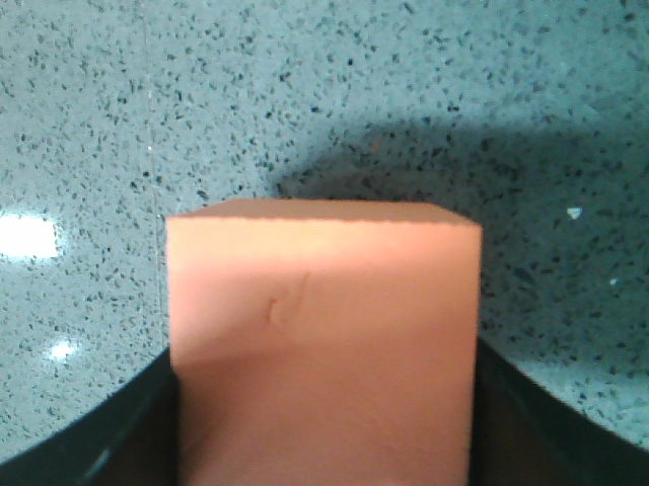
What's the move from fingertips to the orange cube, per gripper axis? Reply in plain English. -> Shift 0.3 cm to the left, 1.7 cm up and 1.6 cm back.
